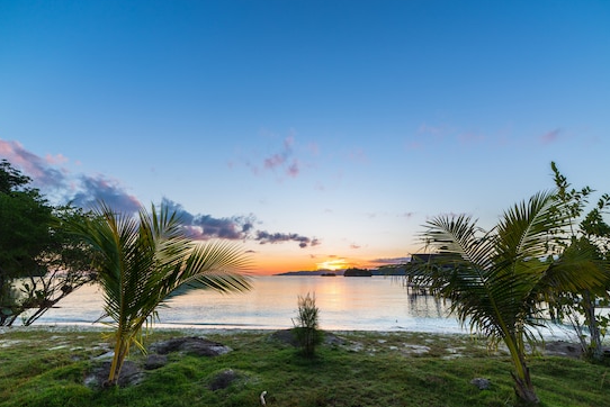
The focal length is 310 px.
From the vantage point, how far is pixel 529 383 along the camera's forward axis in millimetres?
4524

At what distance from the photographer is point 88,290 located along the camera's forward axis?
6242cm

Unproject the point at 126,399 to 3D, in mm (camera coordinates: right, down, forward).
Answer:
(-2712, 3000, 4697)

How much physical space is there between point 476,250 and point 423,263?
2.62 ft

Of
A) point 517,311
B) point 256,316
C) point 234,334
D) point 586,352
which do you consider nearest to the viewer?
point 517,311

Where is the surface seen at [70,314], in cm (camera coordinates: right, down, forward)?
(-1943, 925, 2579)

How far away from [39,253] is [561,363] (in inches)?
862

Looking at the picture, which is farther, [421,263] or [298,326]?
[298,326]

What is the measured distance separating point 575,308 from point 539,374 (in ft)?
5.44

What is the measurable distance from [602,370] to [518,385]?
419 cm

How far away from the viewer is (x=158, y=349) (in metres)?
7.71

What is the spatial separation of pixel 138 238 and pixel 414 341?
31.5ft

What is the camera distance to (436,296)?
5043 millimetres

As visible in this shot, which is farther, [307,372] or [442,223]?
[307,372]

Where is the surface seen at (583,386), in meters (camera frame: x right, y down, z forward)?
(5.40, 3.56, 5.85)

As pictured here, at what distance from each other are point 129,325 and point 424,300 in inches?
1614

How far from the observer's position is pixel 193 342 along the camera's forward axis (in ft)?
26.5

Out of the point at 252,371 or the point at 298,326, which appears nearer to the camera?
the point at 252,371

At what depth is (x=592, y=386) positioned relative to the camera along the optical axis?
5.86m

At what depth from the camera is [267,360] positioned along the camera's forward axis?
22.4 ft

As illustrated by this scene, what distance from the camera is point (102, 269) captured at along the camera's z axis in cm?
482

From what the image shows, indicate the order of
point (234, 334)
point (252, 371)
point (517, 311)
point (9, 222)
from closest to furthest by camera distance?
1. point (517, 311)
2. point (252, 371)
3. point (234, 334)
4. point (9, 222)

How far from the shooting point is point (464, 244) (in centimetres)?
474
